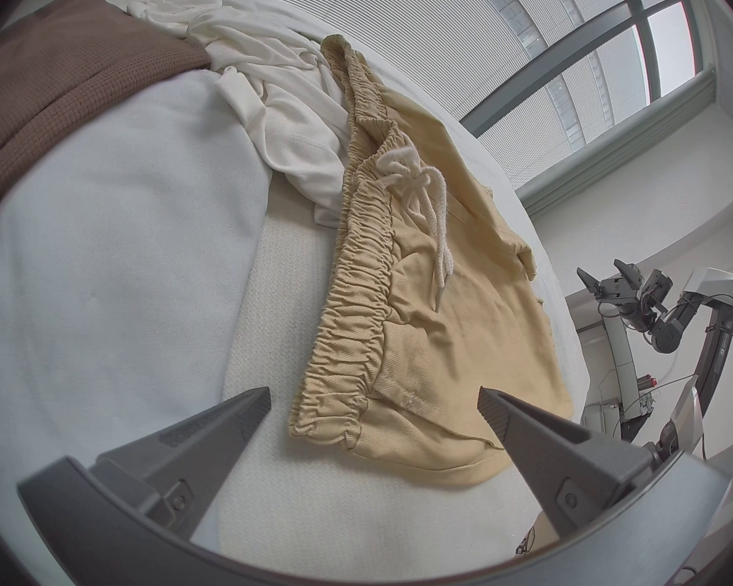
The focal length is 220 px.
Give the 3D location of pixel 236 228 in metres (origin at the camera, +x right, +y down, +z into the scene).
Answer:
(-0.060, -0.029, 0.092)

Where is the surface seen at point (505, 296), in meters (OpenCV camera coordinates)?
(0.186, 0.005, 0.268)

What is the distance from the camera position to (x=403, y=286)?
119mm

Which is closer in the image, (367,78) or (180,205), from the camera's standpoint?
(180,205)

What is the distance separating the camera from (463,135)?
0.701m

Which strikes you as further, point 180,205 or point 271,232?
point 271,232

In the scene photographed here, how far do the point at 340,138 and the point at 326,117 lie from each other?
1.8 cm

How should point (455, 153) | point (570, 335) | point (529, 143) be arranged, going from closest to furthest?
point (455, 153) < point (570, 335) < point (529, 143)

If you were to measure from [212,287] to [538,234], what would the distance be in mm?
2251

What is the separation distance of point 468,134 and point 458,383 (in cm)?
122.8

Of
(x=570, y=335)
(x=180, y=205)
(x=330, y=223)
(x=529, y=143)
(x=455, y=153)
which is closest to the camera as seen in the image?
(x=180, y=205)

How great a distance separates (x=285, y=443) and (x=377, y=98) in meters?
0.224

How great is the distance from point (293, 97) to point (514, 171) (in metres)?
1.844

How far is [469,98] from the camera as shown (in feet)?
3.132

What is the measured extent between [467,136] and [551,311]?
0.809 m

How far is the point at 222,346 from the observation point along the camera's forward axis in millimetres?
74

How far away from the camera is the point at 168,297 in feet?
0.209

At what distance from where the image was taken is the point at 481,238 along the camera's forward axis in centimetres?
22.6

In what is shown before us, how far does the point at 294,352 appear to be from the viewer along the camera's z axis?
0.315 ft

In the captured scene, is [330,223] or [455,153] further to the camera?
[455,153]

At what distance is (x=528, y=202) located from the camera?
147.3 centimetres

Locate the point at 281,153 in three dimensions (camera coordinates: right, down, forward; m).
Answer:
(-0.046, -0.075, 0.102)

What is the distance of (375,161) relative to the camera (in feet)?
0.415
